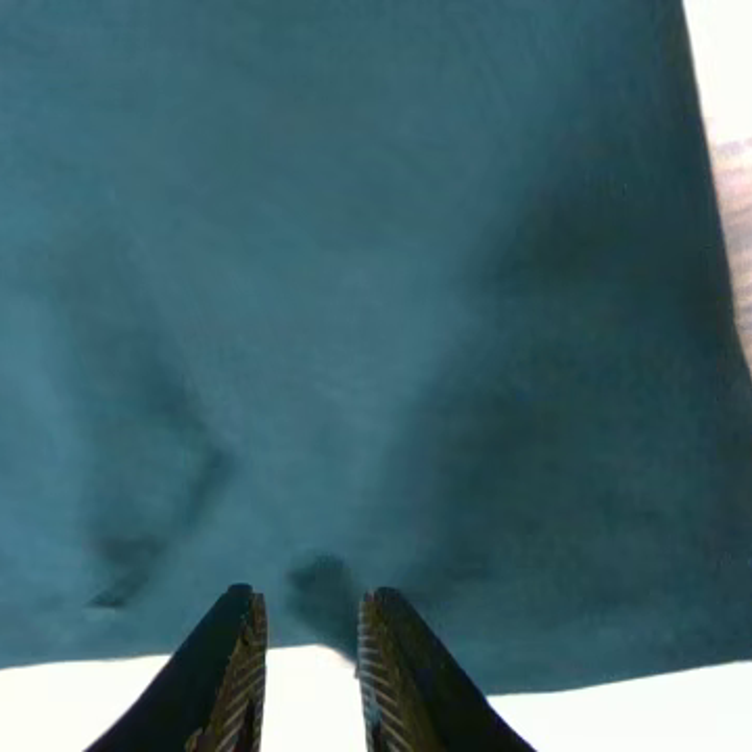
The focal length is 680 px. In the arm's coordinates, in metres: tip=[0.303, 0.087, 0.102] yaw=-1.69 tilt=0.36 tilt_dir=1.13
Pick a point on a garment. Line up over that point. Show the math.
Garment: at (235, 278)
Spot straight below the gripper: (442, 383)
Error right in the image ≈ -0.065 m
Error up in the image ≈ 0.027 m
Image right, in the arm's axes = (cos(yaw), sin(yaw)) = (cos(-1.69), sin(-1.69)) = (-0.119, -0.993)
Image up, in the arm's axes = (-sin(yaw), cos(yaw)) = (0.993, -0.119)
Move = error right * image right + error up * image up = -0.065 * (-0.119, -0.993) + 0.027 * (0.993, -0.119) = (0.035, 0.061) m
New position = tip + move = (0.303, 0.087) + (0.035, 0.061) = (0.338, 0.148) m
Length of the move = sqrt(0.035^2 + 0.061^2) = 0.070 m
Lined up to begin with (within 0.02 m)? 0.070 >= 0.02, so no
